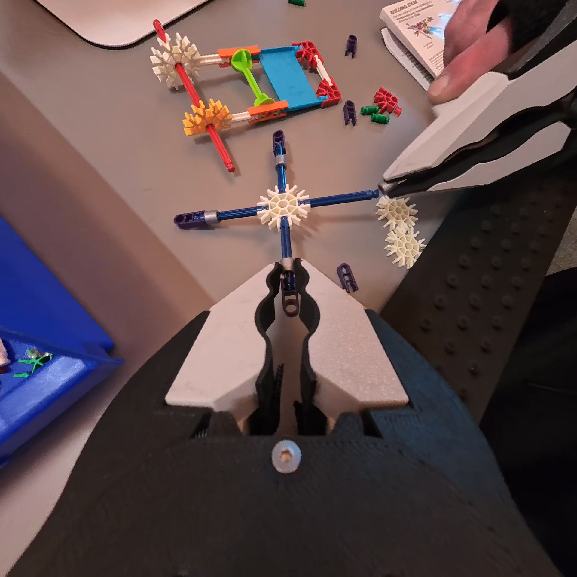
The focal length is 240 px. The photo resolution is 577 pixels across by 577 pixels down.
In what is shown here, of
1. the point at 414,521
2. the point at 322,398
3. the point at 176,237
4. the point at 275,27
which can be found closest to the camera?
the point at 414,521

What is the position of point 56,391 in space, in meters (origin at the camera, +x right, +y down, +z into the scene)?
(-0.099, 0.044, 0.103)

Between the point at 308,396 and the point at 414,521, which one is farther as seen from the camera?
the point at 308,396

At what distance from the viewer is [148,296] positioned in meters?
0.166

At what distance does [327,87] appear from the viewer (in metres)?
0.230

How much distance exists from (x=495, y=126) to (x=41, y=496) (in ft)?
1.040

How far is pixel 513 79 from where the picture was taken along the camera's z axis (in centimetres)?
11.3

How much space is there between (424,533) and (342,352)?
4.2 cm

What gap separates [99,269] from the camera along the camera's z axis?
164 mm

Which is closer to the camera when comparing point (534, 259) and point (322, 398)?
point (322, 398)

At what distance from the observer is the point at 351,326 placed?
87 mm

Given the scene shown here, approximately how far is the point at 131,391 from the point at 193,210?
0.497 ft

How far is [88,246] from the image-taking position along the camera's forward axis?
16.6 centimetres

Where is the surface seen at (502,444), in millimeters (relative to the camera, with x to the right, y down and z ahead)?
(171, 125, 194)

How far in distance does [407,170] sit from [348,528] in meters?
0.165

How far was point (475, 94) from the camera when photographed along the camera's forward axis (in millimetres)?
122

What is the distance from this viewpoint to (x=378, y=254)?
20.6cm

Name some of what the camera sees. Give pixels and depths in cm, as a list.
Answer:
- white snowflake hub [283, 207]: 16.5 cm
- tabletop [125, 162]: 18.4 cm
- blue bin [47, 374]: 10.3 cm
- colourful frame assembly [249, 84]: 20.8 cm
